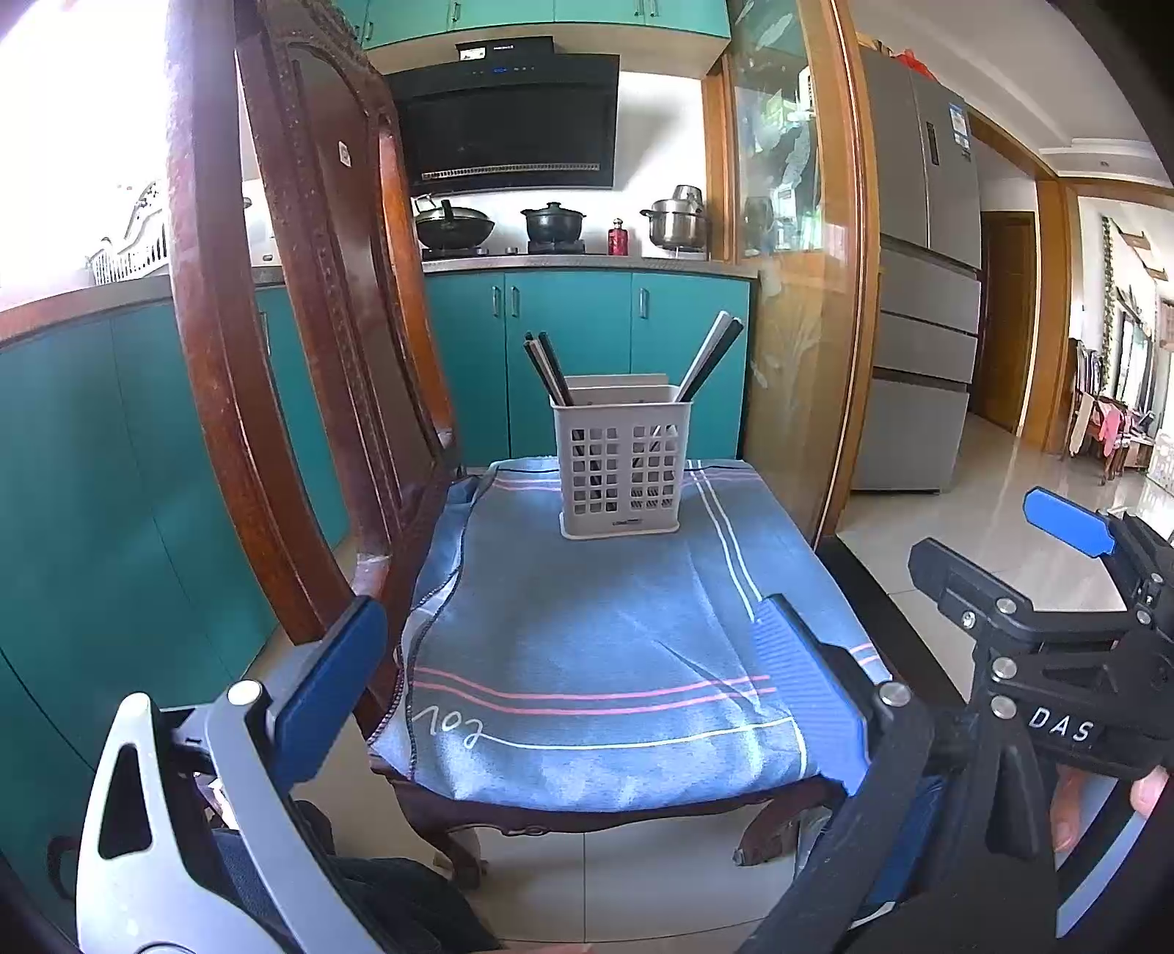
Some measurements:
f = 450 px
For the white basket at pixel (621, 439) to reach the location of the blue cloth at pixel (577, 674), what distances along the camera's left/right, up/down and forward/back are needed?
Left 4.7cm, down 18.6cm and back 13.5cm.
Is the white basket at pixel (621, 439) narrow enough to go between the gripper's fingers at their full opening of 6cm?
No.
